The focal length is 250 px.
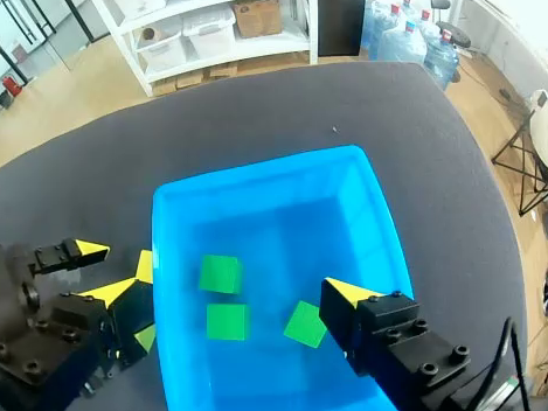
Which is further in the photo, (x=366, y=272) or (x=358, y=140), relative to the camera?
(x=358, y=140)

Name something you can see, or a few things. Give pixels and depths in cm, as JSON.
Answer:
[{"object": "green cubes", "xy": [226, 321], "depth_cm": 17.0}]

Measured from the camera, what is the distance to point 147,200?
0.258m

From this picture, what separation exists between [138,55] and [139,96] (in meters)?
0.325

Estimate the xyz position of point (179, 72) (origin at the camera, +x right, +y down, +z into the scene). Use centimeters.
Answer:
(-55.6, -81.2, 127.0)

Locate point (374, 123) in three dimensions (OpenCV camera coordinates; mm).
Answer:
(127, -100, 278)

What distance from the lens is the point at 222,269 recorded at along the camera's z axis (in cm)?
19.0

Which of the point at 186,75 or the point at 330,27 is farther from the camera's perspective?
the point at 186,75

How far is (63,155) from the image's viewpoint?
0.306 meters

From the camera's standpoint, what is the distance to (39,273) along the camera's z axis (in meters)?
0.137

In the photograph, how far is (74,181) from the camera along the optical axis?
0.281m

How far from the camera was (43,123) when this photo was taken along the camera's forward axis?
1.511 meters

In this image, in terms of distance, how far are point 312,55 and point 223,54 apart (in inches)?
21.52

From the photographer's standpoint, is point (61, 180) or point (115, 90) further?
point (115, 90)

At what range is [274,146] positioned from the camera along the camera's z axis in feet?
0.898

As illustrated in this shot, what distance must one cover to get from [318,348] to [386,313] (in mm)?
145

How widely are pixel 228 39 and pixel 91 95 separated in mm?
1370

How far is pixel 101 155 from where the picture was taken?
29.4cm
